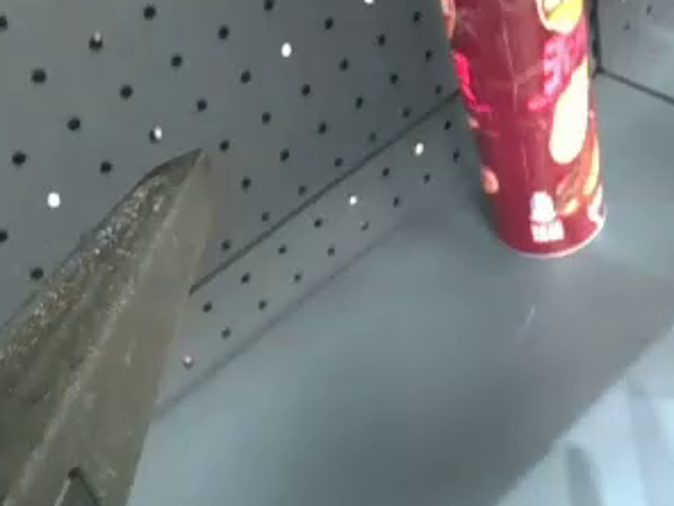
Seen from the camera, pixel [228, 270] lies further off than pixel [169, 231] by about 0.29 m.
The distance of pixel [228, 270] from pixel [645, 386] is about 0.21 m.
Of pixel [212, 267] and pixel [80, 80], the one sitting further away is pixel [212, 267].
The estimated distance from pixel [212, 267] to pixel [80, 80] is 0.11 m.
The distance between the lens and pixel [288, 418] is 0.38 m.
Pixel [645, 386] is at a depth of 0.33 m.
From where the picture was taken, pixel [217, 80] is about 0.36 m away.
